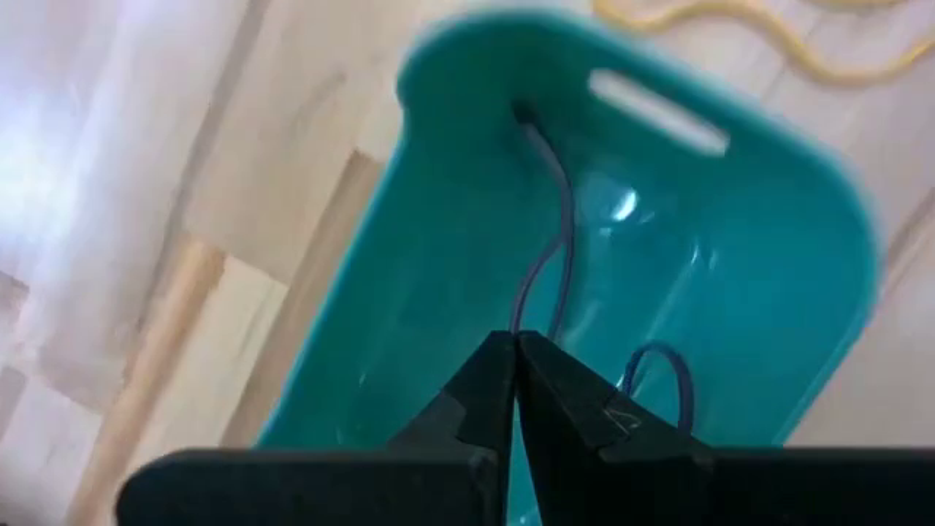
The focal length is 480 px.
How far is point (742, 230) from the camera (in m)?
0.122
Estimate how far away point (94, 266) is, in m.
0.170
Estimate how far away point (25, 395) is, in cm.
18.2
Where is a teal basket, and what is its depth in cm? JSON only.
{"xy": [725, 263], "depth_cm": 13.3}
